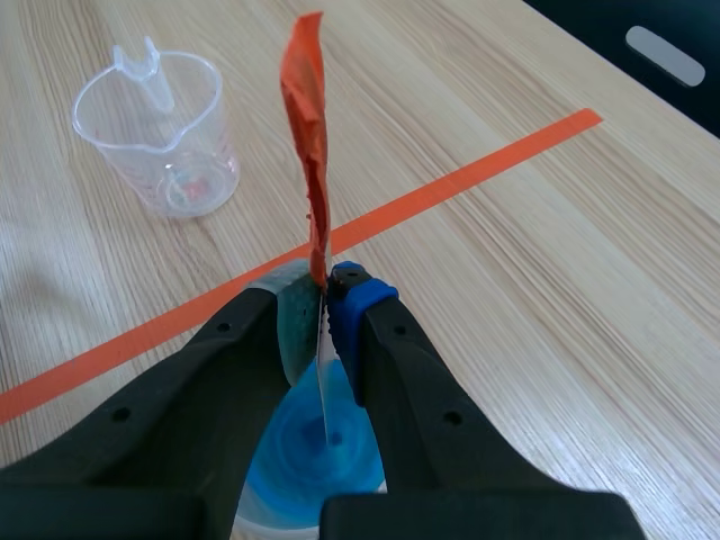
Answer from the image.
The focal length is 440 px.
distance the blue solution @ [309, 464] to the surface at [10, 333] = 22.5 centimeters
the blue solution @ [309, 464] observed depth = 23.5 centimeters
nearest pick (the surface at [290, 459], the surface at [136, 224]) = the surface at [290, 459]
the surface at [10, 333] depth estimate = 29.2 centimeters
the surface at [672, 412] distance from viewpoint = 25.5 centimeters
depth to the surface at [307, 424] = 24.5 centimeters
nearest to cam (the surface at [161, 386]|the surface at [411, 20]) = the surface at [161, 386]
direct distance the surface at [672, 412]–the surface at [290, 459] = 22.2 centimeters
